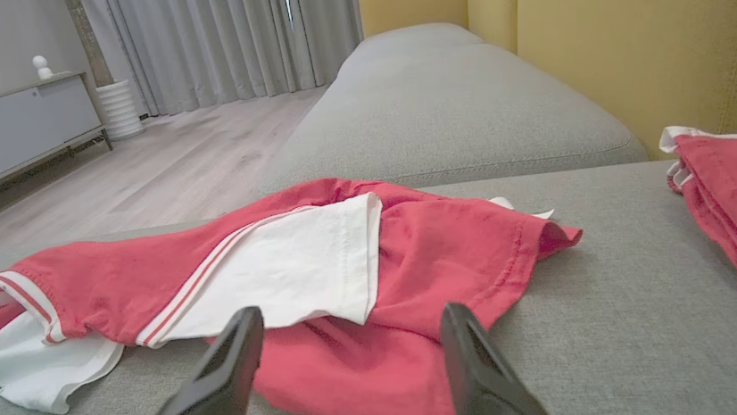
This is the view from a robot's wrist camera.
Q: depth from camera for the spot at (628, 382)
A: 0.184 m
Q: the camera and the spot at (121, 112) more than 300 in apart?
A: no
